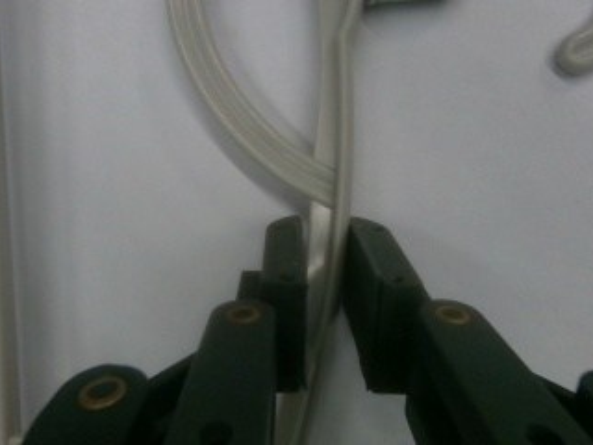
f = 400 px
depth of the point at (225, 106) - 9.0 cm.
the point at (277, 95) distance from viewpoint - 11.6 cm.
the point at (343, 102) z distance from camera - 9.2 cm.
further back: the point at (386, 379) or the point at (521, 21) - The point at (521, 21).
the point at (100, 351) depth estimate - 11.1 cm.
direct distance the point at (225, 106)–the point at (100, 351) - 7.6 cm.
